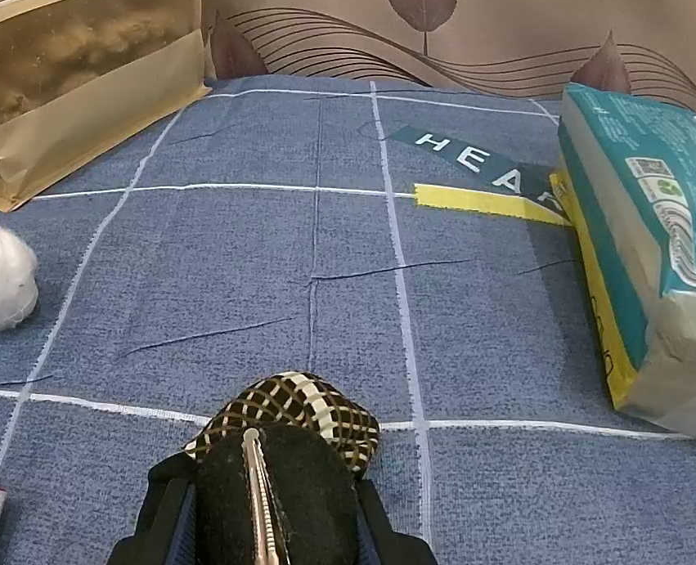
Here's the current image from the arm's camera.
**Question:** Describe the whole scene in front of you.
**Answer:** A blue cloth with white lines forming large squares covers the surface, with a brown patterned backdrop behind it. A brown paper package with a clear window is at the upper left, a teal, white and yellow package is on the right, and part of something white shows at the left edge. My black gripper is at the bottom, with a dark fabric item with a checked pattern in brown and cream at its jaws.

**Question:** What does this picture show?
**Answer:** It shows my gripper at a dark and checked fabric item over a blue cloth with white lines, with packages to the left and right.

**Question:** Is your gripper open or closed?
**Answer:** It is partly open, with the dark fabric item between its jaws.

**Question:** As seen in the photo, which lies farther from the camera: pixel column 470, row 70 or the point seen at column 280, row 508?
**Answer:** Pixel column 470, row 70.

